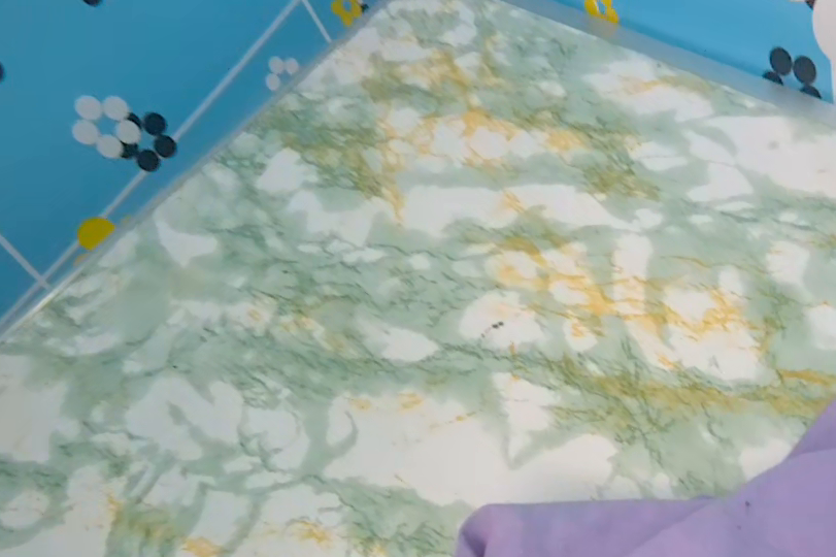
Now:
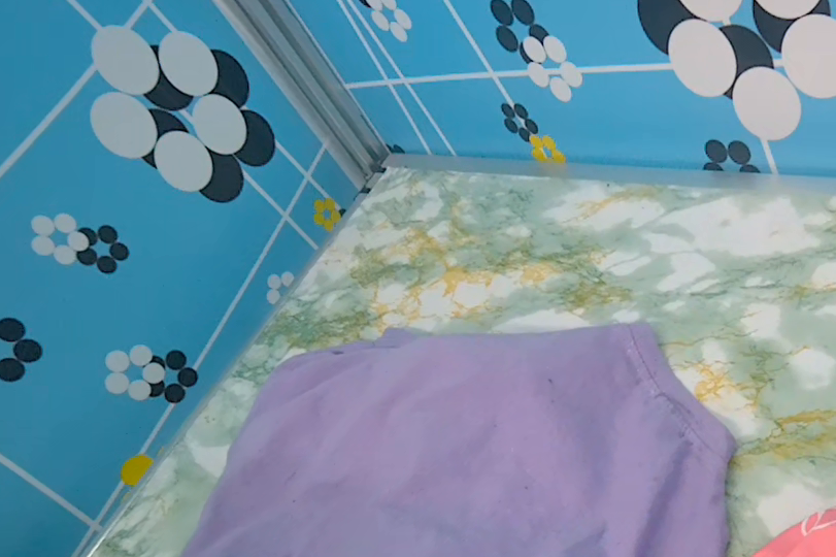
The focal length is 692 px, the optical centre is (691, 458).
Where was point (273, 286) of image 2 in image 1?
[275, 70]
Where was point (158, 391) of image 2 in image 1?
[130, 153]
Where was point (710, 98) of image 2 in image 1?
[790, 1]
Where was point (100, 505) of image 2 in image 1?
[49, 262]
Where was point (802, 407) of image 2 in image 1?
[808, 365]
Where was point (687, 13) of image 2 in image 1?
out of view
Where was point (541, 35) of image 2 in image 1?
out of view
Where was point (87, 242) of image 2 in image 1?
out of view
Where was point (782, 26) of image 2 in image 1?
out of view
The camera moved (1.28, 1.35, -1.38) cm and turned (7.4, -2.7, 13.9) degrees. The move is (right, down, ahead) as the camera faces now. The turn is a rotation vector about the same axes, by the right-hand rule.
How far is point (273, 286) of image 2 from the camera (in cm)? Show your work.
In image 1: (275, 70)
Lens distortion: small, but non-square pixels can throw off triangulation
Depth by eye ≈ 72.6 cm
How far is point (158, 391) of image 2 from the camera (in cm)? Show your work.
In image 1: (130, 153)
Lens distortion: small, but non-square pixels can throw off triangulation
Depth by eye ≈ 64.3 cm
